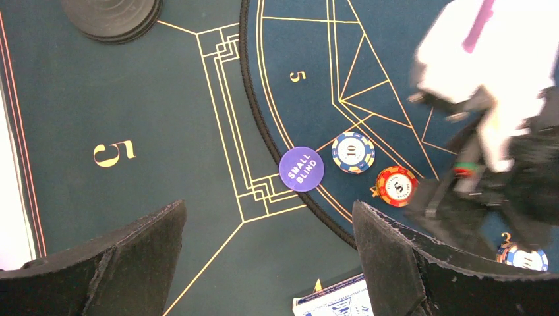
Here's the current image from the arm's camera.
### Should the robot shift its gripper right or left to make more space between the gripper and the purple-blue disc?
left

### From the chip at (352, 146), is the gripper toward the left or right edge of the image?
left

